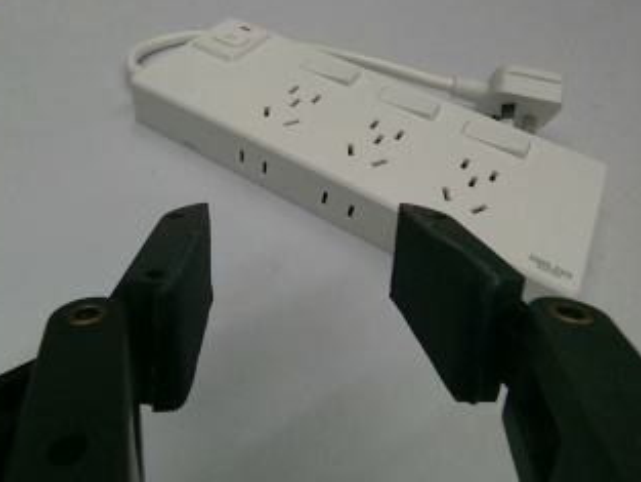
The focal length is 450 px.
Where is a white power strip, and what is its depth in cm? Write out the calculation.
Pixel: (355, 144)
Opposite edges: (147, 68), (588, 244)
Size in pixels = sqrt((588 - 147)**2 + (244 - 68)**2) = 475 px
True size ~ 21.1 cm
Depth = focal length * true size / size in pixels = 450 * 21.1 / 475 = 20.0 cm
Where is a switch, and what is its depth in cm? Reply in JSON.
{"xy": [326, 66], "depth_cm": 23.2}
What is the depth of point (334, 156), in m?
0.190
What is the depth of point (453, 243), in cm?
8.6
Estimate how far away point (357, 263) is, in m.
0.186
